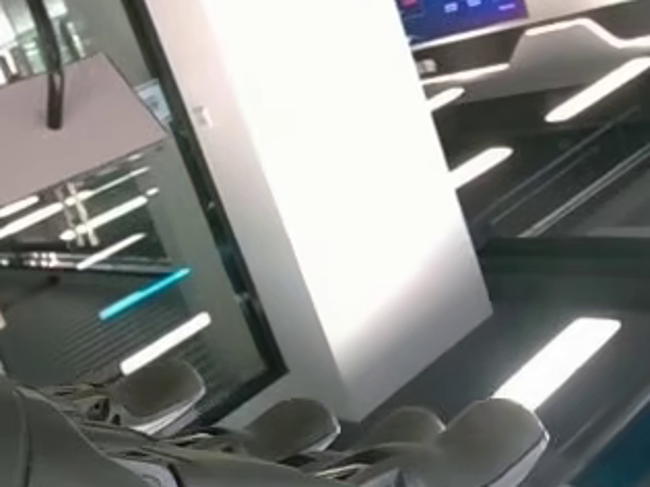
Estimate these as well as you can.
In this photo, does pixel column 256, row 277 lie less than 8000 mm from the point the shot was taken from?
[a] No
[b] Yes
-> b
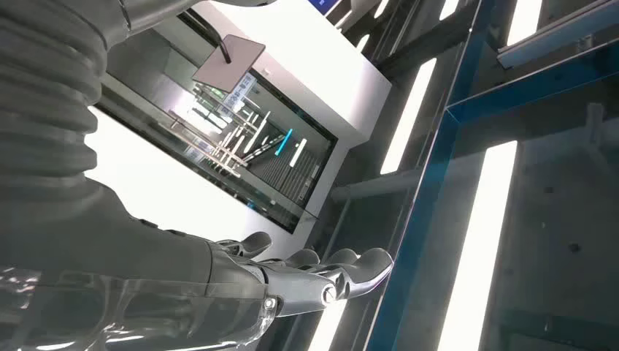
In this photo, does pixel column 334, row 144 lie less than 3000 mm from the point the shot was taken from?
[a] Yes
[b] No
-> b
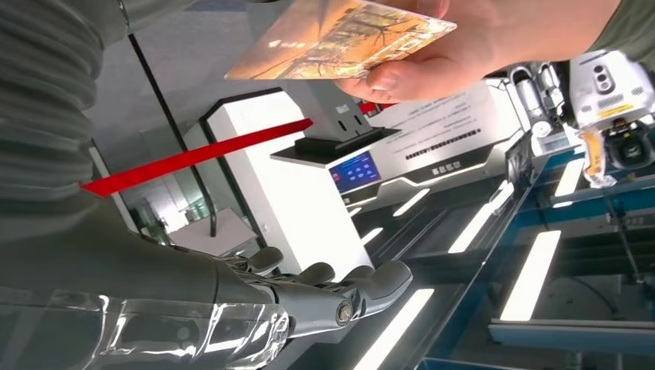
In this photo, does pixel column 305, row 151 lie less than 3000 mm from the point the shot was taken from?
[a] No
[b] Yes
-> b
